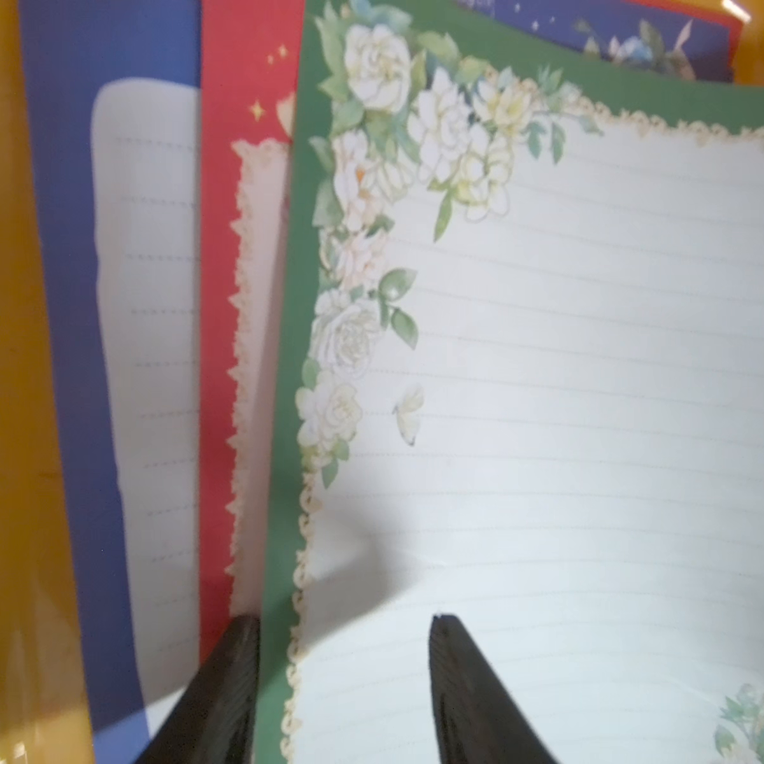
Q1. Which horizontal and vertical shift centers the end effector on the green-bordered sheet at x=615, y=398?
(A) left by 6.9 centimetres / down by 3.8 centimetres (B) right by 6.9 centimetres / up by 3.8 centimetres (C) left by 6.9 centimetres / up by 3.8 centimetres (D) right by 6.9 centimetres / down by 3.8 centimetres
A1. (B) right by 6.9 centimetres / up by 3.8 centimetres

Q2. Would the hand remain short of the green-bordered sheet at x=615, y=398 following a 1 centimetre forward move along its axis?
(A) Yes (B) No
A2. (A) Yes

